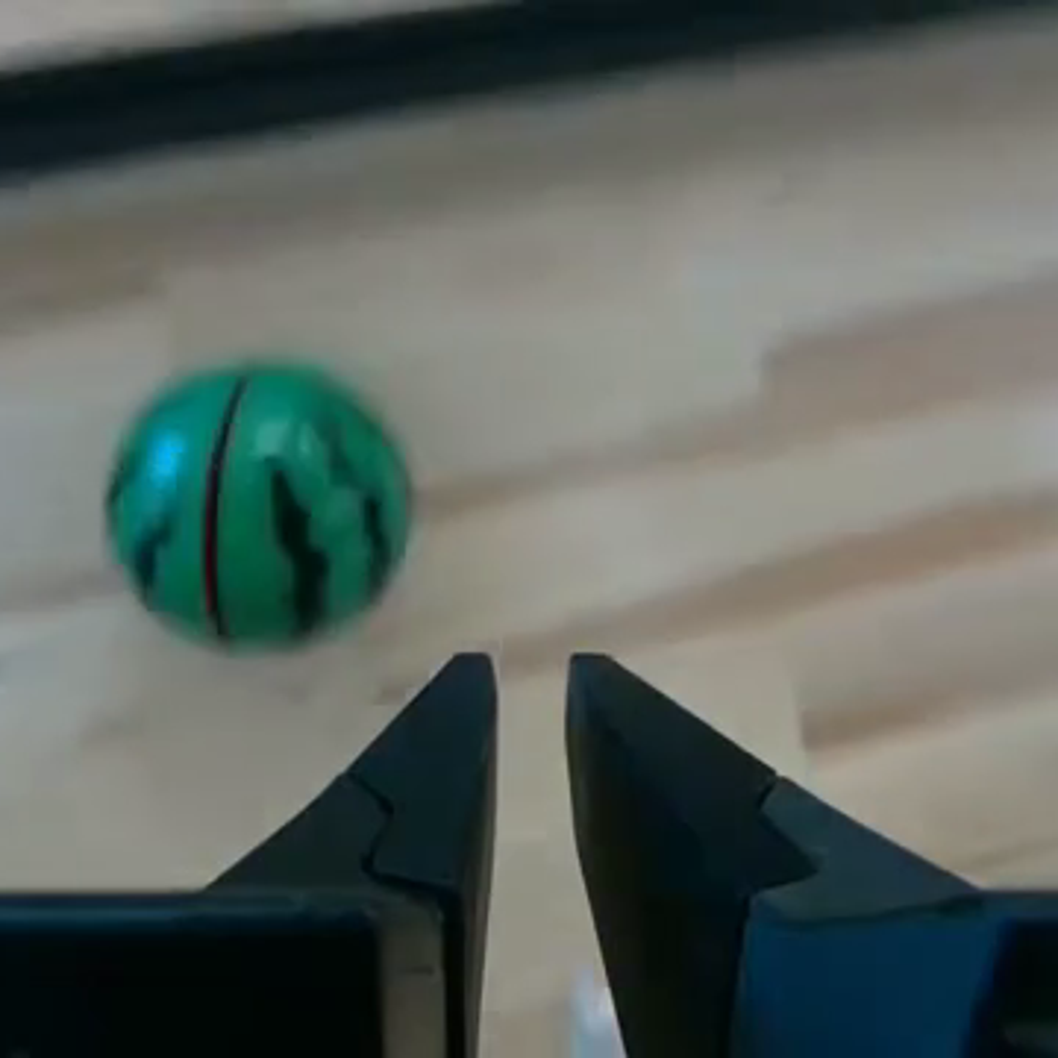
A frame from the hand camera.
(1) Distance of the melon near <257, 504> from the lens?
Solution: 17.3 cm
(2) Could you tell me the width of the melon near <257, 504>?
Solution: 5.8 cm
